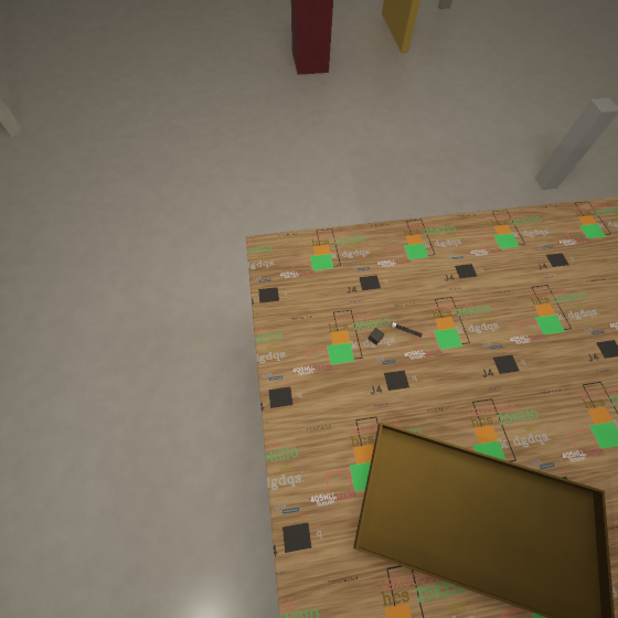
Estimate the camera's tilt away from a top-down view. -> 28°.
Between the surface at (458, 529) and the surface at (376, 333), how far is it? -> 36 centimeters.
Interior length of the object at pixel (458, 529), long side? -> 38 centimeters.
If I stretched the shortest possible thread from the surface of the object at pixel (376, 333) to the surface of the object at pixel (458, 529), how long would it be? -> 16 centimeters.
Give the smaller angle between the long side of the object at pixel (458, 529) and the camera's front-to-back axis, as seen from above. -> 75°.
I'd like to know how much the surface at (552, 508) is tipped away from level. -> 0°.
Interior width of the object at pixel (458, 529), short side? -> 19 centimeters.
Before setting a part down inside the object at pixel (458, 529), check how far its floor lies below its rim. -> 2 centimeters.
